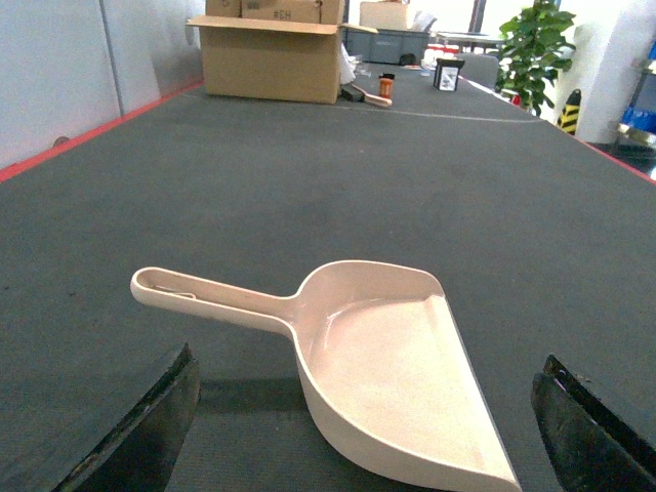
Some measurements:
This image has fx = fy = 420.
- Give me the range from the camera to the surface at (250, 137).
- 106.9 cm.
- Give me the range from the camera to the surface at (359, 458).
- 26.5 cm.
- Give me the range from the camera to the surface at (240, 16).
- 138.9 cm.
